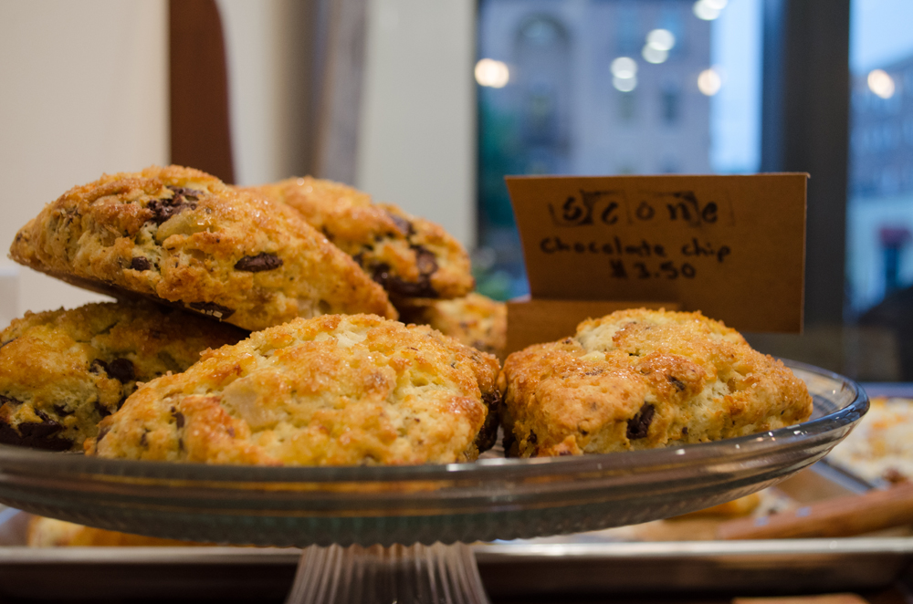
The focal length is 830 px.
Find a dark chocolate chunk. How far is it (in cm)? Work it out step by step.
Position in the image: (404, 285)
Edges: (372, 274), (438, 295)
Size in the image = √((438 - 372)² + (295 - 274)²) = 69 px
Real size ≈ 2.2 cm
Depth = focal length · real size / size in the image = 830 · 2.2 / 69 = 26.5 cm
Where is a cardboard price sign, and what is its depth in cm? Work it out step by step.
Position in the image: (668, 242)
Edges: (518, 225), (802, 255)
Size in the image = √((802 - 518)² + (255 - 225)²) = 286 px
Real size ≈ 9.1 cm
Depth = focal length · real size / size in the image = 830 · 9.1 / 286 = 26.4 cm
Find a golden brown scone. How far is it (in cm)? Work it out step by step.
Position in the image: (316, 399)
Edges: (100, 424), (495, 384)
Size in the image = √((495 - 100)² + (424 - 384)²) = 397 px
Real size ≈ 8.7 cm
Depth = focal length · real size / size in the image = 830 · 8.7 / 397 = 18.2 cm
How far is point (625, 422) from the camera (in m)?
0.186
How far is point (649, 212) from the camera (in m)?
0.258
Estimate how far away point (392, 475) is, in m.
0.149
